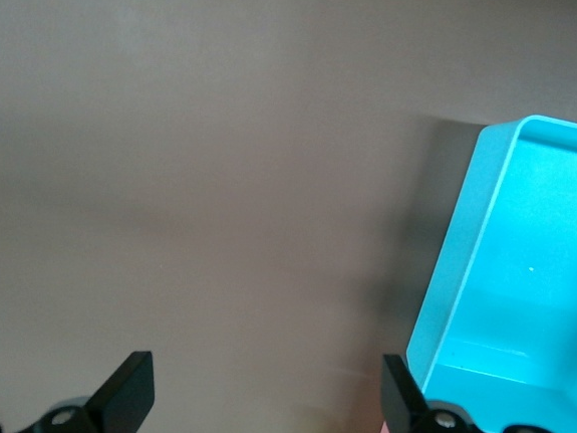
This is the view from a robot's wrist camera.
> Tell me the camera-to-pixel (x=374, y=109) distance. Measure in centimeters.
42.8
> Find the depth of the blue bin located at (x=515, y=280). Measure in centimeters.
46.4
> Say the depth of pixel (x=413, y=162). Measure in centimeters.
43.9
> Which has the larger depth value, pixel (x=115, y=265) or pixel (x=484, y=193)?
pixel (x=115, y=265)
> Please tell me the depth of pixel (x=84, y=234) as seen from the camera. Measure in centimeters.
49.1
